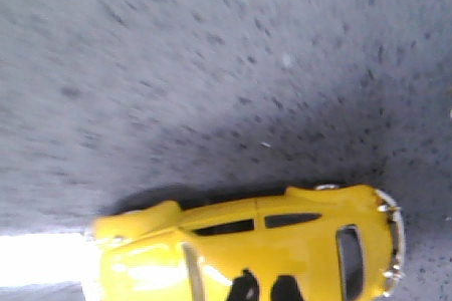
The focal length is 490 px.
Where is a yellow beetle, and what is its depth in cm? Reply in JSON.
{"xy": [171, 259], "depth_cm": 15.5}
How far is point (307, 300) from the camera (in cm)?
15.4
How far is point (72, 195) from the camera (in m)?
0.18
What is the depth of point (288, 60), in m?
0.18
